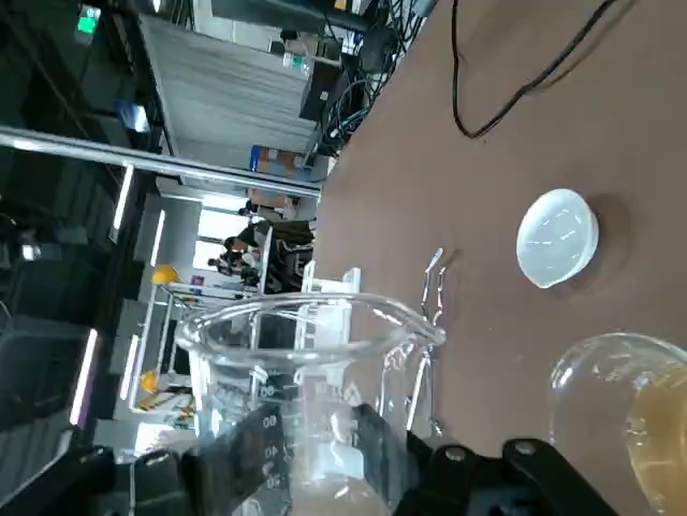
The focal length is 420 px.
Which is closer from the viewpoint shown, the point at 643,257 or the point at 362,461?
the point at 362,461

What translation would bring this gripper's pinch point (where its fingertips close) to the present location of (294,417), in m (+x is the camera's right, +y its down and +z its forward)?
(-0.003, -0.018, -0.060)

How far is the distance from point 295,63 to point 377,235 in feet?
2.774

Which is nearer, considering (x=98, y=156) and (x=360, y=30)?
(x=360, y=30)

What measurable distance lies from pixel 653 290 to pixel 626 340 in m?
0.032

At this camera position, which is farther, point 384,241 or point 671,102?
point 384,241

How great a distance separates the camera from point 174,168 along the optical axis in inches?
48.85

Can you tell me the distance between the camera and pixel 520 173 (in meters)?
0.367

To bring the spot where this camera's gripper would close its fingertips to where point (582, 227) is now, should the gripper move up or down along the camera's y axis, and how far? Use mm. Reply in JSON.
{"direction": "up", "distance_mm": 75}

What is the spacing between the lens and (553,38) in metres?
0.350

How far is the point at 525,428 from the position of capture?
312 mm

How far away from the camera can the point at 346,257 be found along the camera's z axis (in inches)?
35.77

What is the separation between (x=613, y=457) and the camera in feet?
0.773

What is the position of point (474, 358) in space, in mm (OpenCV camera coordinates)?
(121, 92, 387)

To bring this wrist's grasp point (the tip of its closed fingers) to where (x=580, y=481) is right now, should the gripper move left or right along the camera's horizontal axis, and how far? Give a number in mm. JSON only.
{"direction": "right", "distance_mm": 58}

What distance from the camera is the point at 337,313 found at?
0.492 ft

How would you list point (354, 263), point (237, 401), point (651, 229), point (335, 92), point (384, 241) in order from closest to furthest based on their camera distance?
point (237, 401) → point (651, 229) → point (384, 241) → point (354, 263) → point (335, 92)

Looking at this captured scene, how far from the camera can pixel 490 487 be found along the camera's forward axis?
0.298ft

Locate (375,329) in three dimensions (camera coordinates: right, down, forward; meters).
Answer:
(0.011, 0.025, 0.148)

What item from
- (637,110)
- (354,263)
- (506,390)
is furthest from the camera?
(354,263)

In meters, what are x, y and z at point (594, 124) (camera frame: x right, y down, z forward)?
(0.177, -0.097, 0.294)

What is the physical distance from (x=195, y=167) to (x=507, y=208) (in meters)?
1.089

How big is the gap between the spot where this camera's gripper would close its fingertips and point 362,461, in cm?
5.6

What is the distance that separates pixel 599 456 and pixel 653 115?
207 millimetres

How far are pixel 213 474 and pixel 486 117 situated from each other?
0.431 meters

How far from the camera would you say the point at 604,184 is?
27.7cm

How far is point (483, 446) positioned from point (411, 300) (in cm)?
22.1
